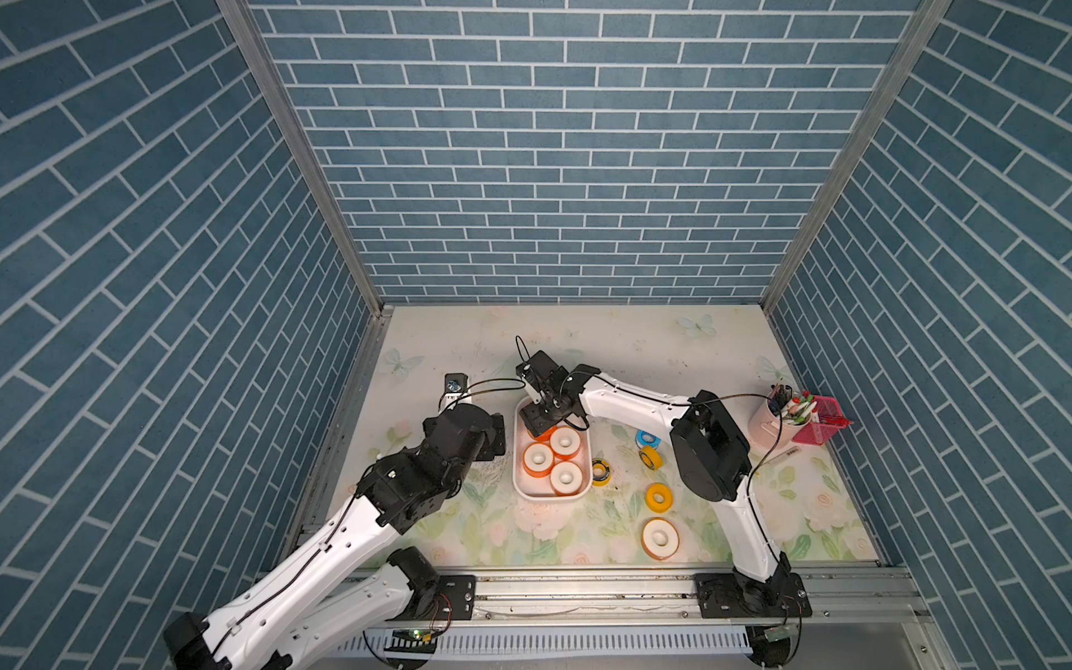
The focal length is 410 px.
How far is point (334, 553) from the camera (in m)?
0.444
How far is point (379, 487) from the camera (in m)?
0.490
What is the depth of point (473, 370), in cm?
108.6
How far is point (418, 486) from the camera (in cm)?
49.2
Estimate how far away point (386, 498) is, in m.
0.481
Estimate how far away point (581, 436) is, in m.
0.940
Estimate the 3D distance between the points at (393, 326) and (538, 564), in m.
0.758
